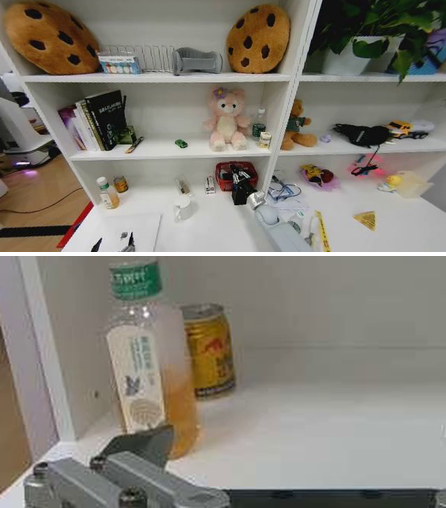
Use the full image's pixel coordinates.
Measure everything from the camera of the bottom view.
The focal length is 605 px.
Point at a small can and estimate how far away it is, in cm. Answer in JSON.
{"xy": [206, 350], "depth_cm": 61.6}
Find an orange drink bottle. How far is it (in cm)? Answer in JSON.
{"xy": [141, 344], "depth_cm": 49.6}
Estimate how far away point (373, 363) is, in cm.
68.6
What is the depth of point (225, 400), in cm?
63.7
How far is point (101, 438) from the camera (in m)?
0.575
